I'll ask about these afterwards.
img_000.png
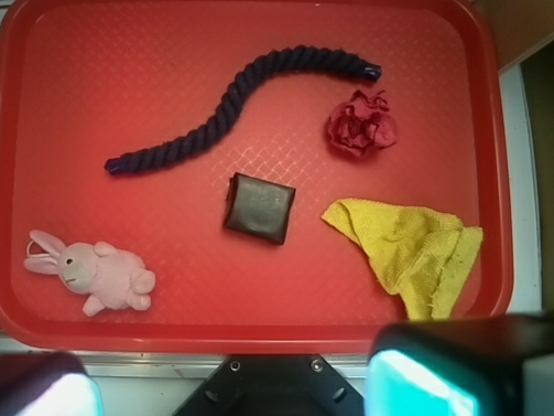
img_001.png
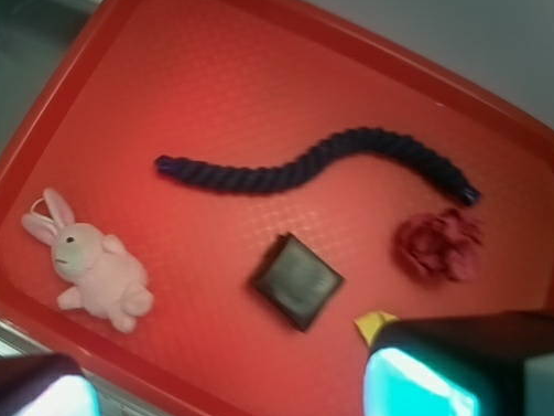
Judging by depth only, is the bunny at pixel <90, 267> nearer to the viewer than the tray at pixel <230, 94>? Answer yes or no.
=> yes
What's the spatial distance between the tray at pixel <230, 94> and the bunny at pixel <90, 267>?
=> I get 152 mm.
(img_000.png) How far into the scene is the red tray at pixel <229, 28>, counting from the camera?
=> About 287 mm from the camera.
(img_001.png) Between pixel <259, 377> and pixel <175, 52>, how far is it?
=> Somewhere around 231 mm.
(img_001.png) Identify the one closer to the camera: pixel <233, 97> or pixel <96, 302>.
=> Pixel <96, 302> is closer.
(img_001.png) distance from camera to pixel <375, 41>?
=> It's roughly 273 mm from the lens.
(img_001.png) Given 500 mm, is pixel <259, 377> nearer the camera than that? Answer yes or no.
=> yes
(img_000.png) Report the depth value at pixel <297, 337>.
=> Pixel <297, 337> sits about 248 mm away.
